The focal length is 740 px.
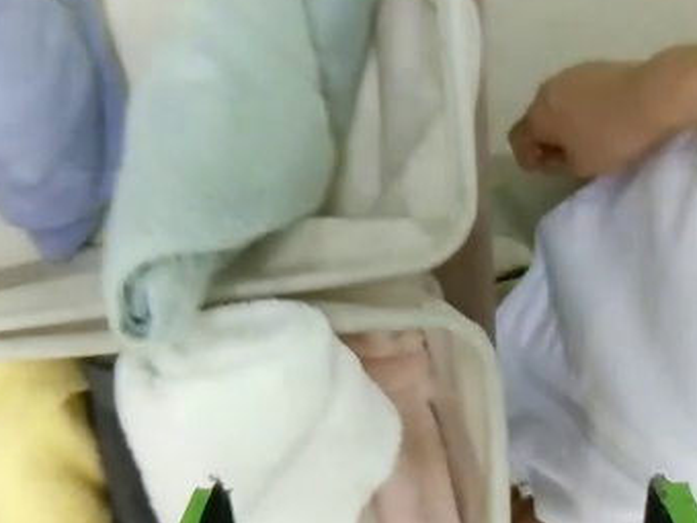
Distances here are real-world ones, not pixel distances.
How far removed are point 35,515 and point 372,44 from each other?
0.299m

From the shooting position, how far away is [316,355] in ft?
0.836

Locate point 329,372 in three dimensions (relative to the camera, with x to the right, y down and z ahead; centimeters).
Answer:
(-0.7, 3.8, 25.5)

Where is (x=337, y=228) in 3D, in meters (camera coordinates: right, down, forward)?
(-0.005, -0.014, 0.322)

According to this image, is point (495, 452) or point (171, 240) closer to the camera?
point (171, 240)

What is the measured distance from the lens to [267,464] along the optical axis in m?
0.250

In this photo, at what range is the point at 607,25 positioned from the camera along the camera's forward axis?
126.8cm

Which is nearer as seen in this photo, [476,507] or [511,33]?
[476,507]

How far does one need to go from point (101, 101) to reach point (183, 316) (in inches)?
6.07

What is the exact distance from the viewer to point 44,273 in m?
0.376

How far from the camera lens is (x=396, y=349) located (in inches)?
11.49

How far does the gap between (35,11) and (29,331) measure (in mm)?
140

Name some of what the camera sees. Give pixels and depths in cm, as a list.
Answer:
- pink towel (417, 511): 30.1 cm

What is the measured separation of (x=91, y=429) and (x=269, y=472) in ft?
0.436

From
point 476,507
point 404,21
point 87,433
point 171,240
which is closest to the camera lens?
point 171,240

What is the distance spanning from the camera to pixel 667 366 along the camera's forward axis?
1.100 feet

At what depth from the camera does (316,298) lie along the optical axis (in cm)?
30.0

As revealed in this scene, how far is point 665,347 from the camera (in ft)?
1.113
